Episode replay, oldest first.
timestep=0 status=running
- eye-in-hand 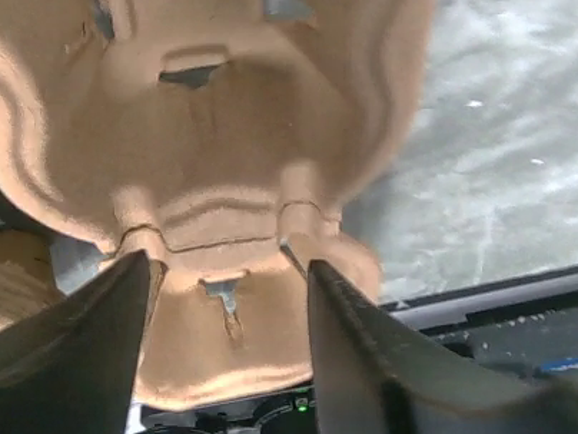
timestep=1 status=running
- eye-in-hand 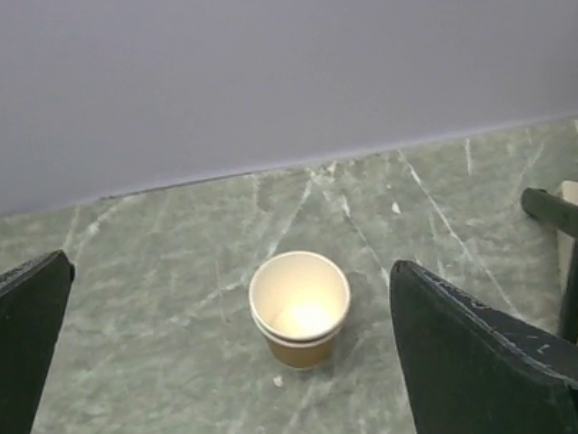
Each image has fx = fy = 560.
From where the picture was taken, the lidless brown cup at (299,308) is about 50.4 centimeters away.
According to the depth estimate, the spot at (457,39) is 63.7 centimeters from the camera.
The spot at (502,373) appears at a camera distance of 8.5 centimeters.
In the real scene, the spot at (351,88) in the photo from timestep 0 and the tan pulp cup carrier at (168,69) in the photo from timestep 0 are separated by 5.9 centimeters, point to point.
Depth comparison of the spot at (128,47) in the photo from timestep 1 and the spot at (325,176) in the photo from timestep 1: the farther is the spot at (325,176) in the photo from timestep 1.
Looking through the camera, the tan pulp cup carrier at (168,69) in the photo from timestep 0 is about 16.5 centimeters away.
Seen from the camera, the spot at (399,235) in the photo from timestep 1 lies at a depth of 66.3 centimeters.
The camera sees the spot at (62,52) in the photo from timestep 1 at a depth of 53.3 centimeters.
